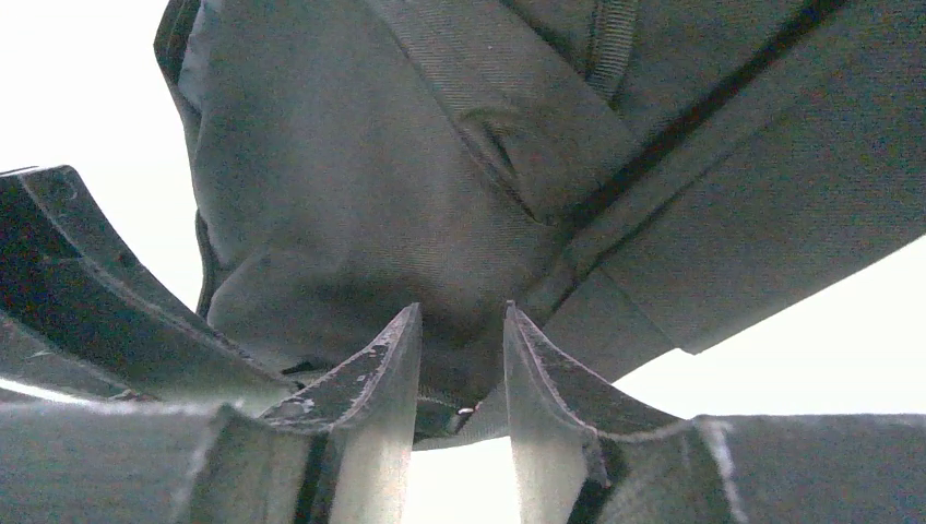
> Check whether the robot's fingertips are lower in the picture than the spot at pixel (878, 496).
No.
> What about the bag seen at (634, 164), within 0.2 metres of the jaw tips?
Yes.
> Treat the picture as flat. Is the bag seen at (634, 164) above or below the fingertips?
Above.
